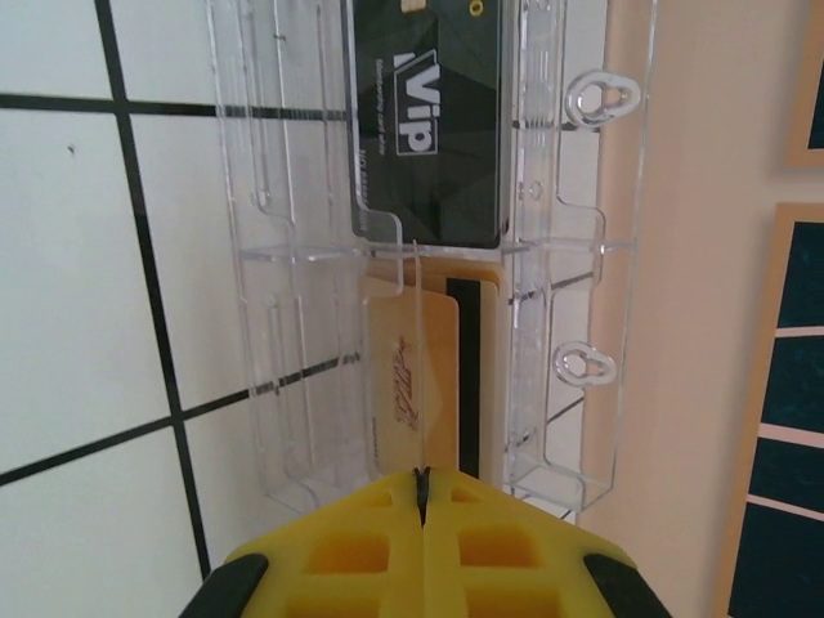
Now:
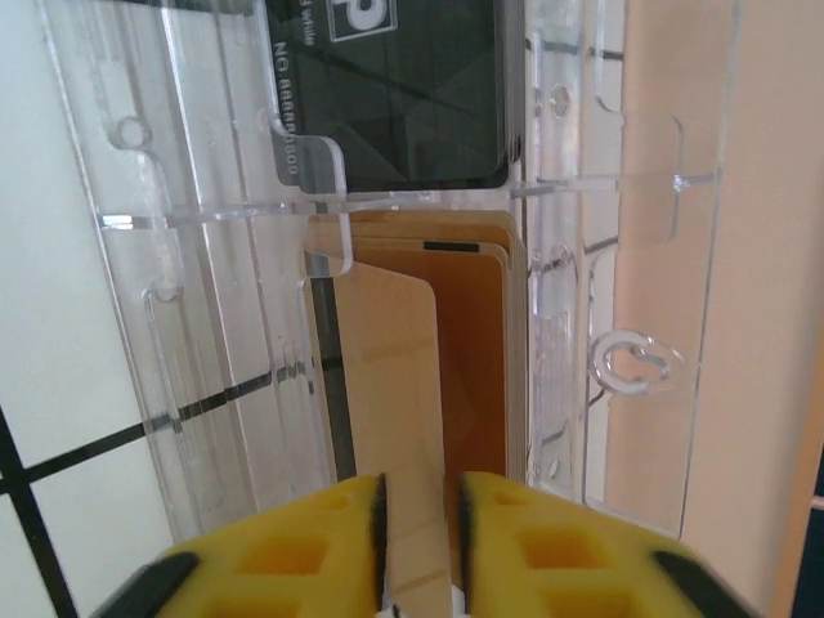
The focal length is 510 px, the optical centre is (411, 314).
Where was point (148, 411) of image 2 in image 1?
[255, 381]
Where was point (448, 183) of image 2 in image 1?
[464, 244]
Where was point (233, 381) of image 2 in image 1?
[310, 364]
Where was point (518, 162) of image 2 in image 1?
[506, 234]
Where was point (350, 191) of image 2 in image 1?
[404, 245]
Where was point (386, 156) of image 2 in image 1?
[427, 225]
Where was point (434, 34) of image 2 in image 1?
[459, 159]
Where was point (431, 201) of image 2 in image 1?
[452, 253]
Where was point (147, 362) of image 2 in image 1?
[259, 347]
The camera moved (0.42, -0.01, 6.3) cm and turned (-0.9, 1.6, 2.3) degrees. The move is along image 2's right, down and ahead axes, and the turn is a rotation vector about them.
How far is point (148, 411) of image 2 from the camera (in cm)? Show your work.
Same point in image 1: (255, 381)
Lens distortion: small
Without the rotation = (255, 381) rotated by (0.9, -1.6, -2.3) degrees = (242, 380)
Disparity in x = 242 - 148 = 94 px
Pixels from centre = 242 - 411 = -169 px
Depth = (focal length * move right - pixels from centre * move ahead) / disparity = (510 * 0.42 - (-169) * 6.3) / 94 = (214.2 - (-1064.7)) / 94 = 1278.9 / 94 = 13.6 cm
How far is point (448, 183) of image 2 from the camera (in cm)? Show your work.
Same point in image 1: (464, 244)
Lens distortion: small
Without the rotation = (464, 244) rotated by (0.9, -1.6, -2.3) degrees = (447, 234)
Disparity in y = 234 - 183 = 51 px
Pixels from centre = 234 - 314 = -80 px
Depth = (focal length * move down - pixels from centre * move ahead) / disparity = (510 * (-0.01) - (-80) * 6.3) / 51 = (-5.1 - (-504)) / 51 = 498.9 / 51 = 9.8 cm
